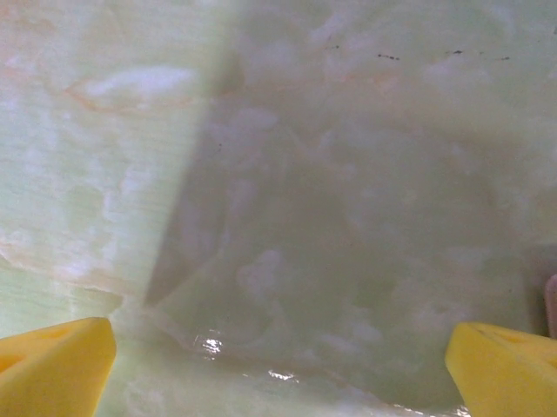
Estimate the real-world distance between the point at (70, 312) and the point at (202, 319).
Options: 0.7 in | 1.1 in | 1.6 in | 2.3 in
1.6 in

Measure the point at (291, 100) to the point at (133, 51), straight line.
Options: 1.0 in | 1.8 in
1.8 in

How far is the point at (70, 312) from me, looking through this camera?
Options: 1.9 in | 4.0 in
4.0 in

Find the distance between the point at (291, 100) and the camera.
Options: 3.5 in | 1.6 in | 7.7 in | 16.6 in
3.5 in

